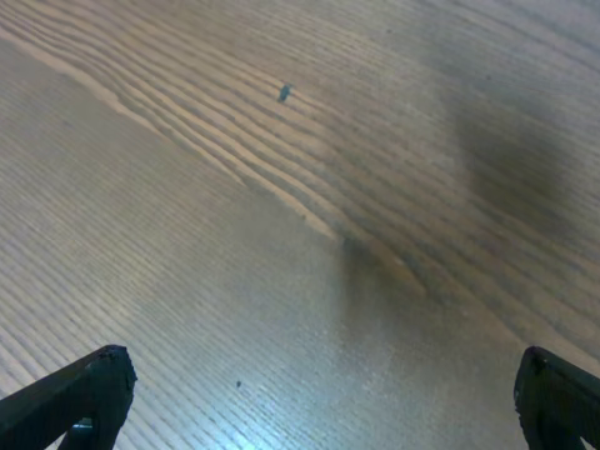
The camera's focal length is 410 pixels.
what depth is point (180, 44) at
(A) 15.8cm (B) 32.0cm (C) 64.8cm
(B)
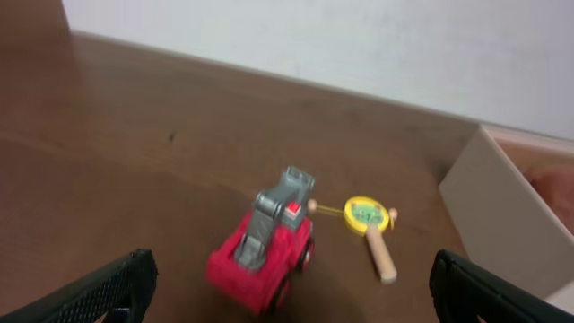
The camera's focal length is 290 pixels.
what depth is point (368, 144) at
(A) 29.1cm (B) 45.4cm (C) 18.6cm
(B)
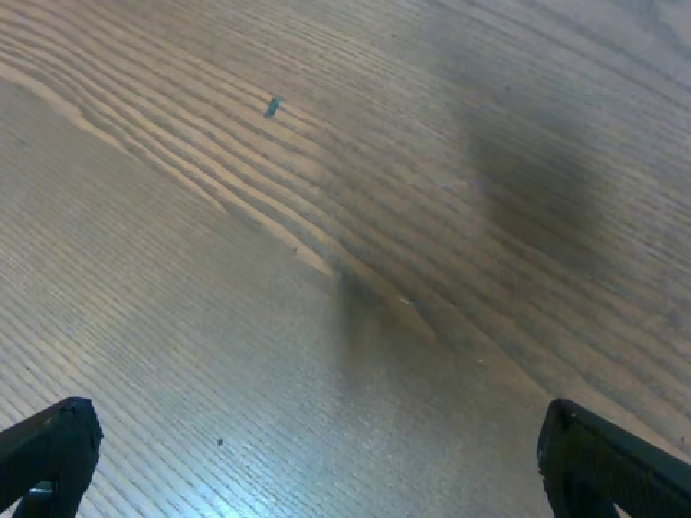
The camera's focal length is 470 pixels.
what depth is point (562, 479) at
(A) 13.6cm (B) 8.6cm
(B)
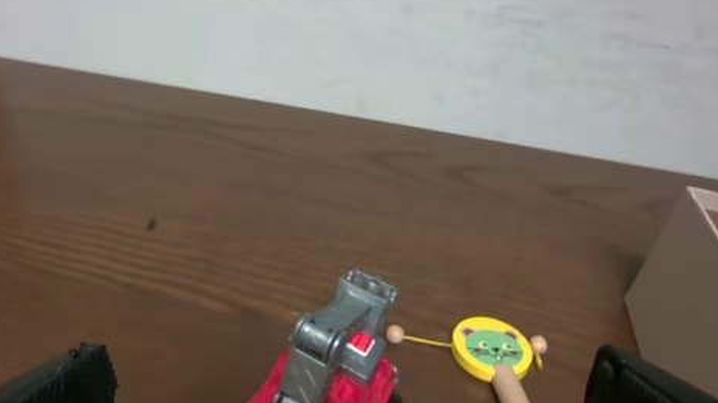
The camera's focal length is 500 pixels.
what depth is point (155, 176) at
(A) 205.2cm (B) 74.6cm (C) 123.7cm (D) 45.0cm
(D)
